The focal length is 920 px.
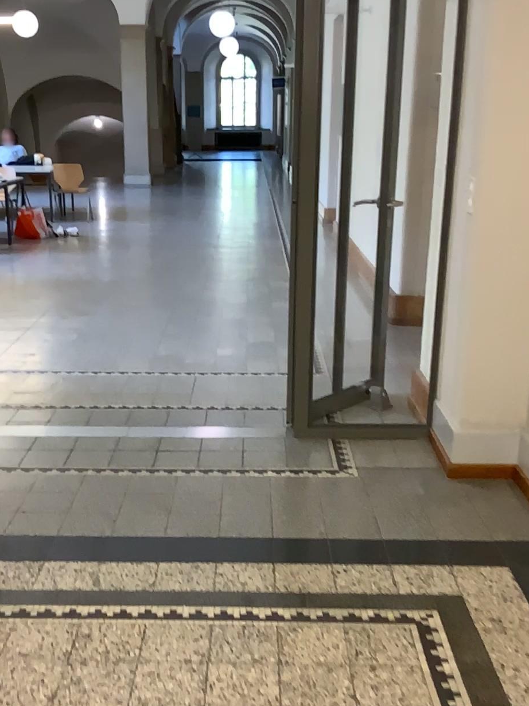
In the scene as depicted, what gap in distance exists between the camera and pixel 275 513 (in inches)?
140

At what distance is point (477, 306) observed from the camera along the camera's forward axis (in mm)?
3815

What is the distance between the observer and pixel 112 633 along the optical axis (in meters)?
2.71

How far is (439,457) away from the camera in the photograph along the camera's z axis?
414cm

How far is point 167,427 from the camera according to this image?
4486 millimetres

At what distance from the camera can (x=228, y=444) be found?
427 cm

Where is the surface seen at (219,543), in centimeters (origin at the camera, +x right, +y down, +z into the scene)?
(-16, 69, 330)

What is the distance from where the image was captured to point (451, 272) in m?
4.11

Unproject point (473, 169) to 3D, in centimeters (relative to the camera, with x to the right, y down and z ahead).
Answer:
(84, -74, 379)

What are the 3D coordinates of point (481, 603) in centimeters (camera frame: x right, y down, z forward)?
(69, 80, 291)

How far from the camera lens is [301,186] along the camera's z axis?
4139 mm

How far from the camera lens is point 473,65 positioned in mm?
3769

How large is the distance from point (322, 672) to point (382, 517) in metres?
1.06
